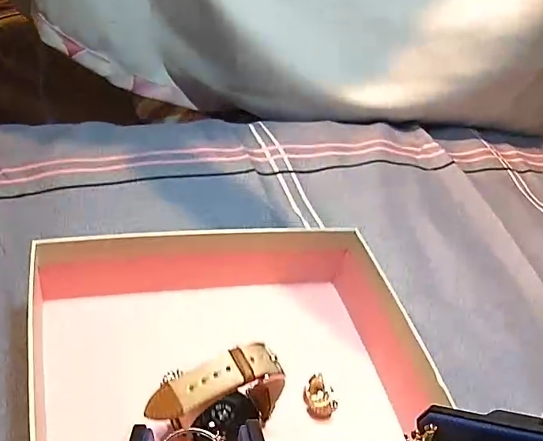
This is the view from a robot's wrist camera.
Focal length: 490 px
Prompt: Guess how far the surface at [117, 328] is from the lens.
Response: 26.6 cm

Prompt: camera to the surface at [387, 347] distance pls
Response: 27.9 cm

Prompt: What's the distance between the surface at [387, 347] and the surface at [413, 42]?
Response: 34.9 cm

